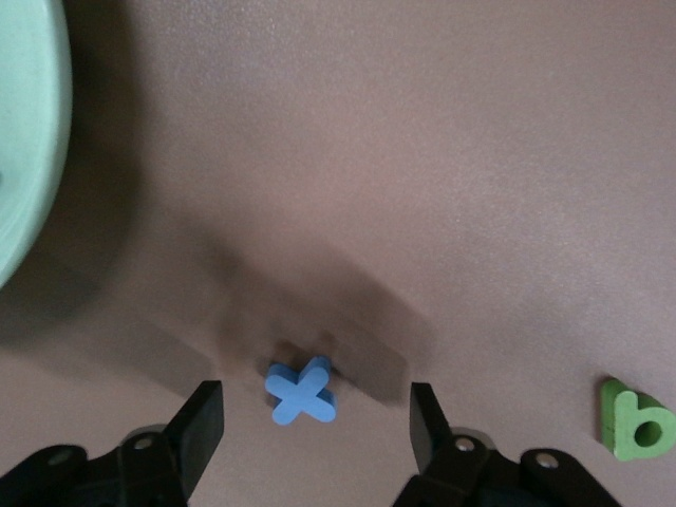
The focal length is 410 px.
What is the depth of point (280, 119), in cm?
13.1
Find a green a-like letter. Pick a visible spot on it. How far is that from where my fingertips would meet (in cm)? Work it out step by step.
Where the fingertips would meet: at (315, 412), depth ≈ 16.4 cm
Green a-like letter: at (636, 421), depth ≈ 15.5 cm
Forward = object depth - fingertip depth = 15.5 - 16.4 = -0.9 cm
Right of the fingertips ≈ 12.3 cm
Down from the fingertips ≈ 0.0 cm
Straight-line distance = √(forward² + right² + down²) = √((-0.9)² + 12.3² + 0.0²) = 12.3 cm
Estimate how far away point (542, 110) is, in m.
0.13
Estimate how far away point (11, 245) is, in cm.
11.2
